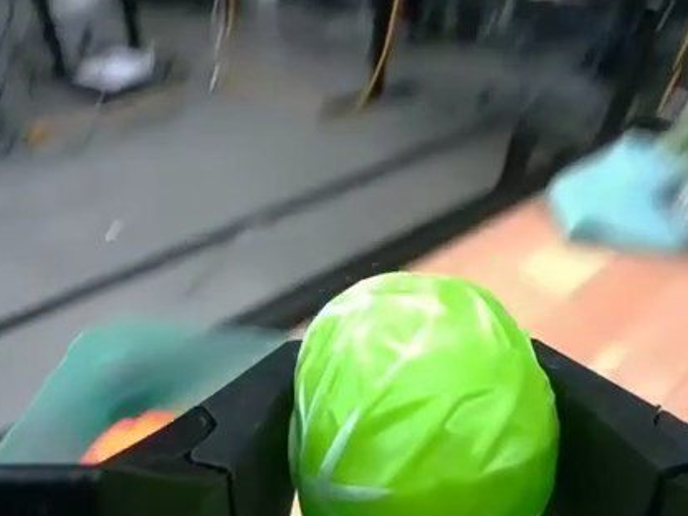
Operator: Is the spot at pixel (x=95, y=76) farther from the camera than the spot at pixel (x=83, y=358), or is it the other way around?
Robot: The spot at pixel (x=95, y=76)
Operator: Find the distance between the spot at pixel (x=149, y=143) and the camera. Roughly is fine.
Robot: 2.6 m
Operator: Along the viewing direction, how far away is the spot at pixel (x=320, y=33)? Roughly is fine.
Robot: 4.2 m
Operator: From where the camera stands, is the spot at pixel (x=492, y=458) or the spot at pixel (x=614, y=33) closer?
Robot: The spot at pixel (x=492, y=458)
